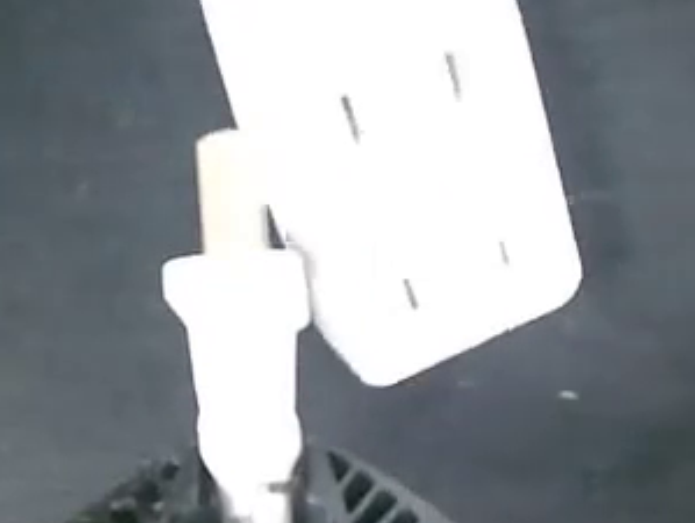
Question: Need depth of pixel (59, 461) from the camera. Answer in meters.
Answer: It's roughly 0.160 m from the lens.

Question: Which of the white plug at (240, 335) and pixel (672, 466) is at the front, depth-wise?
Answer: That's the white plug at (240, 335).

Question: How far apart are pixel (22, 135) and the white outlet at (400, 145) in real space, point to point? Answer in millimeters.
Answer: Around 50 mm.

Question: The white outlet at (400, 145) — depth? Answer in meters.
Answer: Approximately 0.119 m.

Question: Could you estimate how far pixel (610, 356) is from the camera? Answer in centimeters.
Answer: Close to 14.6 cm.

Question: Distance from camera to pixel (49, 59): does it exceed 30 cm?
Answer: no

